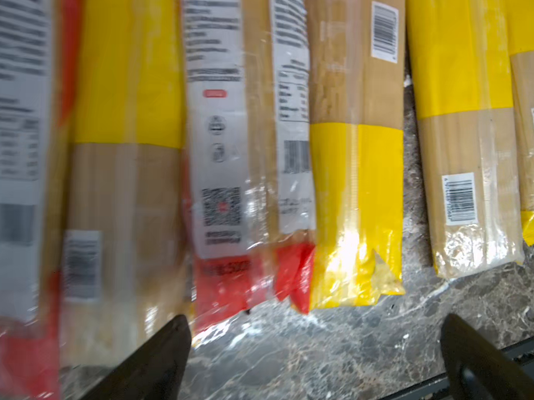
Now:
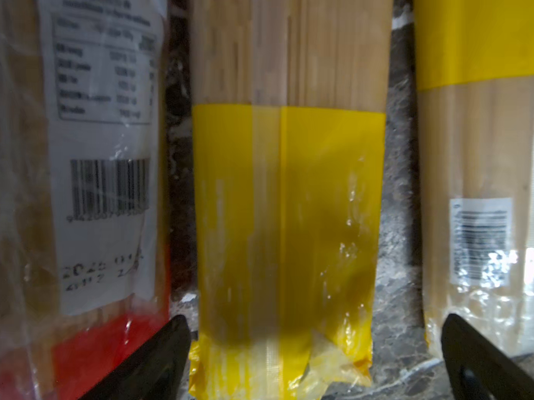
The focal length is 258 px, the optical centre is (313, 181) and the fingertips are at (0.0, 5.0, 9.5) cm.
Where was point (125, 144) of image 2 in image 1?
[303, 132]
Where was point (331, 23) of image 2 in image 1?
[378, 85]
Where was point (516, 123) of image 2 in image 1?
[470, 133]
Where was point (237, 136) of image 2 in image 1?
[339, 138]
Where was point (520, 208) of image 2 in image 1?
[478, 178]
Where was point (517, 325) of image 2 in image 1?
[485, 246]
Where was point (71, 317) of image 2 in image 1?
[281, 231]
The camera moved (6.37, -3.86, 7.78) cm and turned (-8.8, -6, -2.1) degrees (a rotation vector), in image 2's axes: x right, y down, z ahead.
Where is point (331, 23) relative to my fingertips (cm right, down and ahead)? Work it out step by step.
In image 1: (378, 85)
Lens distortion: small
Corrected for the turn = (378, 85) rotated by (8.8, 6, 2.1) degrees = (418, 36)
Shift in x = 418 - 331 = 87 px
Pixels from centre = 418 - 313 = 105 px
Depth = (focal length * move right - pixels from centre * move ahead) / shift = (258 * 6.37 - 105 * 7.78) / 87 = (1643.46 - 816.9) / 87 = 826.56 / 87 = 9.5 cm
Right of the camera: about 0.7 cm
Down from the camera: about -5.4 cm
Offset = (right, down, depth) - fingertips = (0.7, -5.4, 9.5) - (0.0, 5.0, 9.5) = (0.7, -10.4, 0.0) cm
Between the fingers? no
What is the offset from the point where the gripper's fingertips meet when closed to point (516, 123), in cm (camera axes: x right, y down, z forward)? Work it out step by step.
In image 1: (470, 133)
Lens distortion: small
Corrected for the turn = (470, 133) rotated by (8.8, 6, 2.1) degrees = (520, 92)
Shift in y = 92 - 123 = -31 px
Pixels from centre = 92 - 181 = -89 px
Depth = (focal length * move down - pixels from centre * move ahead) / shift = (258 * (-3.86) - (-89) * 7.78) / (-31) = (-995.88 - (-692.42)) / (-31) = -303.46 / (-31) = 9.8 cm
Right of the camera = (x - centre x) * depth / focal length = (516 - 313) * 9.8 / 258 = 7.7 cm
Down from the camera = (y - centre y) * depth / focal length = (123 - 181) * 9.8 / 258 = -2.2 cm
Offset = (right, down, depth) - fingertips = (7.7, -2.2, 9.8) - (0.0, 5.0, 9.5) = (7.7, -7.2, 0.3) cm
Between the fingers? no
